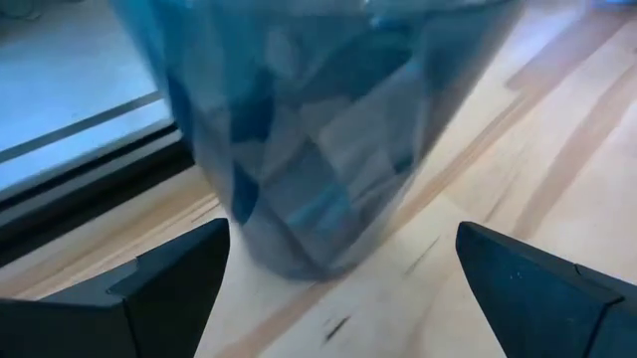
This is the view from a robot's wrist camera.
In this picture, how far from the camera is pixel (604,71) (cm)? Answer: 26.7
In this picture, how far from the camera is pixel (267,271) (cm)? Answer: 14.0
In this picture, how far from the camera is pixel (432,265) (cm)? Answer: 14.5
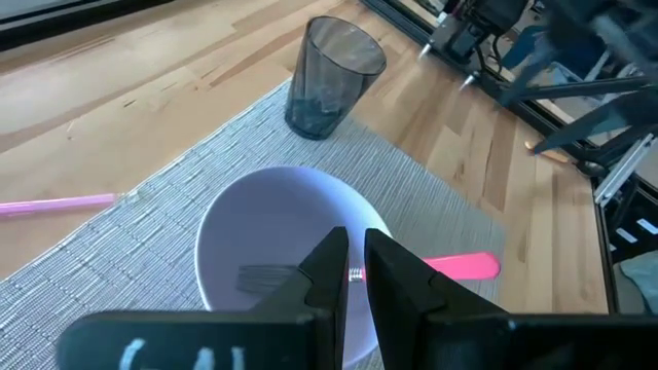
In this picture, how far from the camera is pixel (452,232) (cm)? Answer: 42.3
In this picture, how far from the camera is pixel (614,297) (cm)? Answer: 48.5
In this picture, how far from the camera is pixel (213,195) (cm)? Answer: 31.8
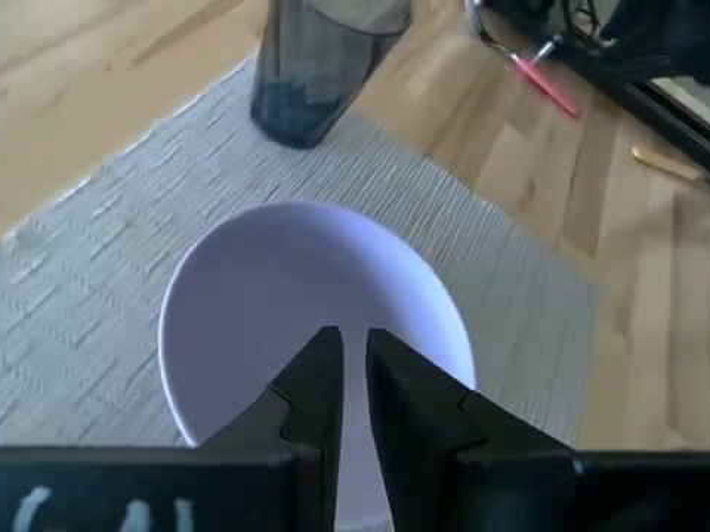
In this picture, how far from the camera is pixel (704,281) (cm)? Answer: 54.0
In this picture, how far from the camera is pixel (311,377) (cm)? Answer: 7.8
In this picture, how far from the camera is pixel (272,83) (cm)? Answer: 33.2
